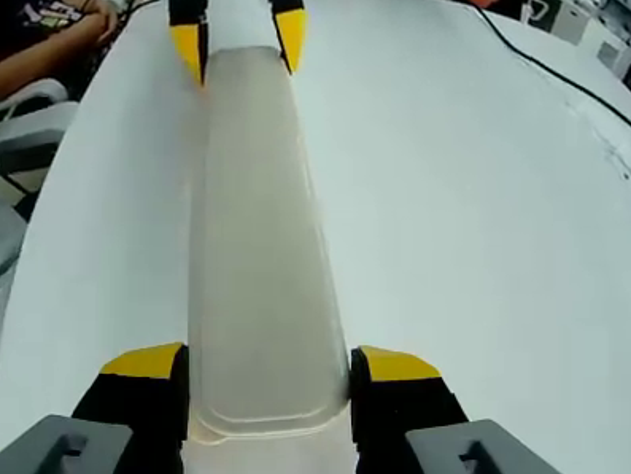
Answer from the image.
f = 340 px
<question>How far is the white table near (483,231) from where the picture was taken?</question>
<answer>19.7 cm</answer>
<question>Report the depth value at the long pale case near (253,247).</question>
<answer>12.4 cm</answer>
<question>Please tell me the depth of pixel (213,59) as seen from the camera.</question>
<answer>20.3 cm</answer>
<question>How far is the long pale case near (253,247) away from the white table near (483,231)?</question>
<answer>15.1 cm</answer>
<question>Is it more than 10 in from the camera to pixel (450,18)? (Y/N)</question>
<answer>Y</answer>
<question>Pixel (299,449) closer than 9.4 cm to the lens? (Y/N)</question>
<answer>N</answer>
